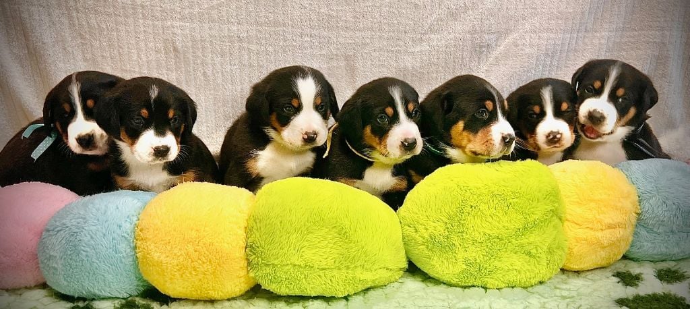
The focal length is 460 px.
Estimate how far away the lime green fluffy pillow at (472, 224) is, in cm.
48.7
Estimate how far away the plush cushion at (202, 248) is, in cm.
45.2
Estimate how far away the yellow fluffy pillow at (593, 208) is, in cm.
50.9
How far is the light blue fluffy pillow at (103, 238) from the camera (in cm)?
46.3
